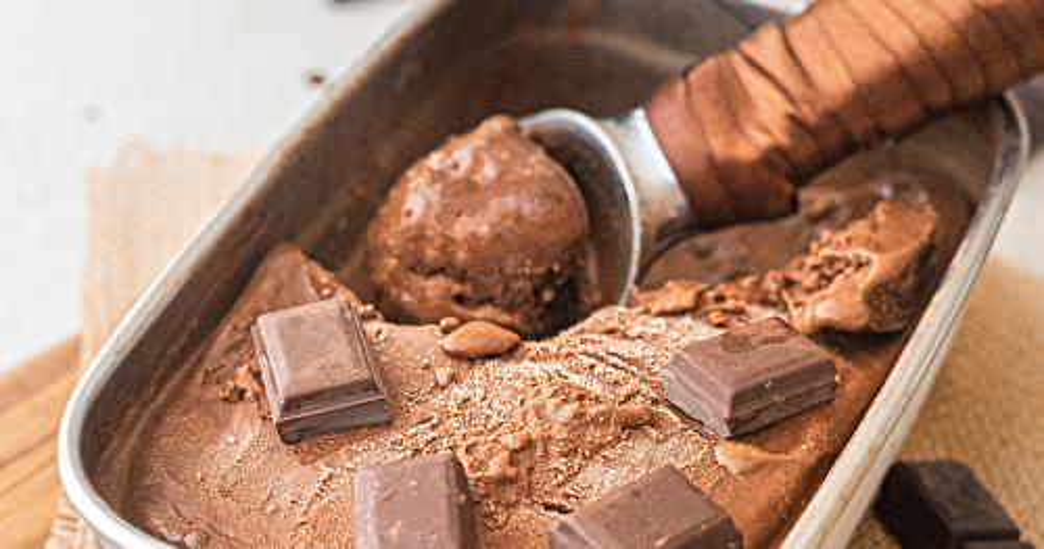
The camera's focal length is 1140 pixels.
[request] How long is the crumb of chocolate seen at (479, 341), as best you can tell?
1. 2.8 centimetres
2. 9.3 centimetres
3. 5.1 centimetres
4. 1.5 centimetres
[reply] 4
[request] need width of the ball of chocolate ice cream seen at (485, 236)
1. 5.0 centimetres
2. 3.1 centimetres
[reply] 1
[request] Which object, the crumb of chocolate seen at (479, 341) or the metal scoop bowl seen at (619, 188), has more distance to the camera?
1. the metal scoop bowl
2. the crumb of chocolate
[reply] 1
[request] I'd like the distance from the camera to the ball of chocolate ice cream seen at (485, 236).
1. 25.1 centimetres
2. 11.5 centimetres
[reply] 1
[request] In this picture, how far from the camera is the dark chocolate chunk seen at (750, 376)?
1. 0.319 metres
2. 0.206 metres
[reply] 2
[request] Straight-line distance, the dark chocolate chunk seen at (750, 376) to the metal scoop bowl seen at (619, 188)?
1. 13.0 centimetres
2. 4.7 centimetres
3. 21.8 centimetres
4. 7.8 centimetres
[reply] 4
